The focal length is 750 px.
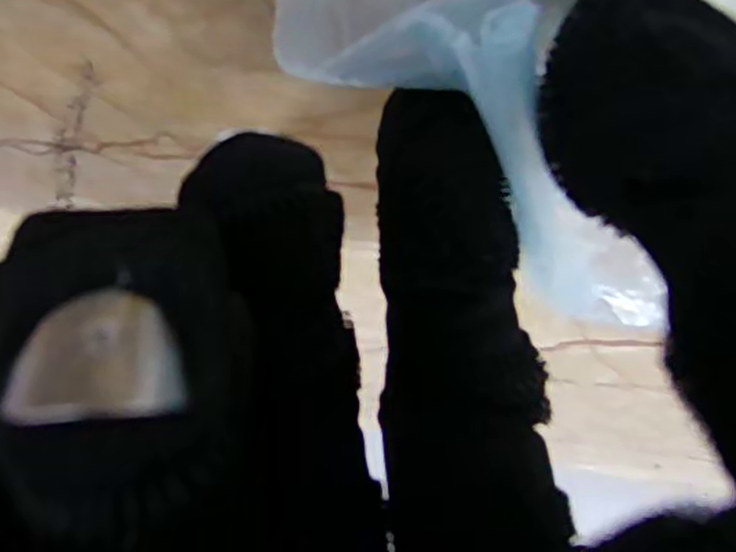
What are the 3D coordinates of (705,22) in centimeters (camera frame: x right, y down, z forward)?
(3.4, -2.6, 8.0)

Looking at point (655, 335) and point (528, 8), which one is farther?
point (655, 335)

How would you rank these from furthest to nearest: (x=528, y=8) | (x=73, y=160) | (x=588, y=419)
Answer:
(x=588, y=419), (x=73, y=160), (x=528, y=8)

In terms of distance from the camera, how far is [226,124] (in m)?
0.128

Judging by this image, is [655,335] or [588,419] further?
[588,419]

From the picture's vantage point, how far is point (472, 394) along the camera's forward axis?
0.121 metres

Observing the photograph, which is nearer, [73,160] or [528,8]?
[528,8]

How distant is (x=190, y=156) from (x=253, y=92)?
2.6 centimetres

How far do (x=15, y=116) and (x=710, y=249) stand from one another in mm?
114

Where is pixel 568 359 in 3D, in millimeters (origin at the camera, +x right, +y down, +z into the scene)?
(57, 23, 233)

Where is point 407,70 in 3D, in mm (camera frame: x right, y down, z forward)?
(6, -30, 110)

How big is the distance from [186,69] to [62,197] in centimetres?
6.1

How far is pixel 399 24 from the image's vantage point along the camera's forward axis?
0.102 metres

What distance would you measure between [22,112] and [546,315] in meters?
0.136

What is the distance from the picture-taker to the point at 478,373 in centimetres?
12.0

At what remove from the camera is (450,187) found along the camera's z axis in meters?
0.111

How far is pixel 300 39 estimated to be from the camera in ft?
0.346

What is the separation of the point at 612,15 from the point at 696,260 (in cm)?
3.1

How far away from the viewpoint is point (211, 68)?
0.113m

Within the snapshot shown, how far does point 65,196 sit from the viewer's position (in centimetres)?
15.7

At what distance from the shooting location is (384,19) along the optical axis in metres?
0.101

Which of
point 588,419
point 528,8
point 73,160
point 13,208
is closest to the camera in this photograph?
point 528,8

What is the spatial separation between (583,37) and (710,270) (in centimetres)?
3.2
